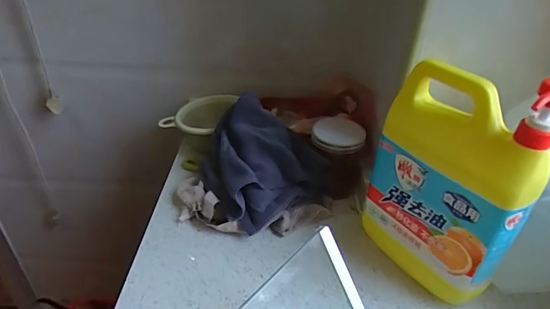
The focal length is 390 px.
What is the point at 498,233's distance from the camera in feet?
1.313

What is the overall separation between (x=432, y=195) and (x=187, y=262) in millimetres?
327

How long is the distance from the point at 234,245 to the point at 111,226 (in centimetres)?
63.2

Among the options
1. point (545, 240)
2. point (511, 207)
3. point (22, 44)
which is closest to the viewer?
point (511, 207)

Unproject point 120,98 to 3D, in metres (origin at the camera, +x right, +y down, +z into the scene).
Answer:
(-0.328, -0.120, 0.829)

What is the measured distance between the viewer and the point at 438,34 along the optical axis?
1.647 feet

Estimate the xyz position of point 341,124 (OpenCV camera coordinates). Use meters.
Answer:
(0.107, -0.049, 0.628)

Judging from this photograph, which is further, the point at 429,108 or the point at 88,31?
the point at 88,31

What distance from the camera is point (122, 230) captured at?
1.070m

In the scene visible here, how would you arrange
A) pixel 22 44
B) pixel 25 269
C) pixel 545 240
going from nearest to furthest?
pixel 545 240 < pixel 22 44 < pixel 25 269

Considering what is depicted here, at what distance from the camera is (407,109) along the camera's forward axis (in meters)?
0.461

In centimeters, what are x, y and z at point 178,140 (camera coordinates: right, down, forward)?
(-22.5, -3.3, 90.7)

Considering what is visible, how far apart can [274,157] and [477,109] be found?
0.292m

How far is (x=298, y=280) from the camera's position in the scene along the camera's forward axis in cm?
50.9

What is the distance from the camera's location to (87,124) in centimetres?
87.5

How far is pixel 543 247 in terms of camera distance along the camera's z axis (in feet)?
1.582

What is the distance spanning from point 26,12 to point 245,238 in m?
0.545

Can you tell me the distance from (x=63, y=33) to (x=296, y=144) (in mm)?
496

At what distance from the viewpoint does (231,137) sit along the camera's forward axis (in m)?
0.617

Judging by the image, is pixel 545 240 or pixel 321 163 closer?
pixel 545 240

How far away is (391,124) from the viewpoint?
18.81 inches

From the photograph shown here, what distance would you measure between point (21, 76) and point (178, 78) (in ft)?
1.028

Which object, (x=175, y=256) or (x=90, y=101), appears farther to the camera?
(x=90, y=101)
